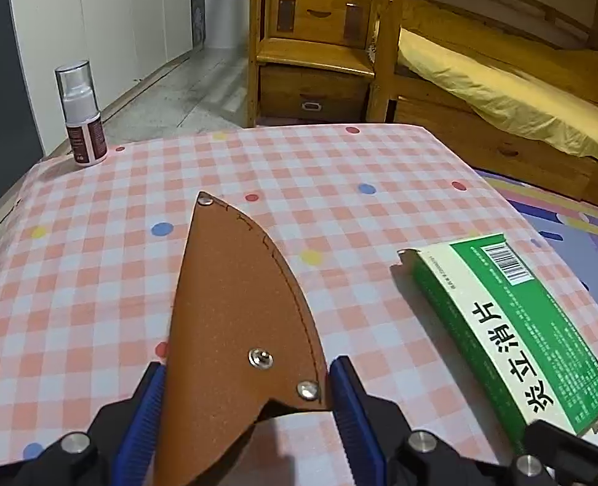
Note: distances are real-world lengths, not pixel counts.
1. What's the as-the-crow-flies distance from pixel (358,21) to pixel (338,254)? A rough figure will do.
145 centimetres
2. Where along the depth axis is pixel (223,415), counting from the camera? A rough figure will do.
9 centimetres
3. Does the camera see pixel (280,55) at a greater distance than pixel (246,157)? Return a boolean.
True
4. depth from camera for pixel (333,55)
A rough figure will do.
130 centimetres
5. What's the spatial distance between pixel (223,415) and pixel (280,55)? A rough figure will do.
135 centimetres
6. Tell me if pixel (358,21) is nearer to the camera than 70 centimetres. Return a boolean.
False
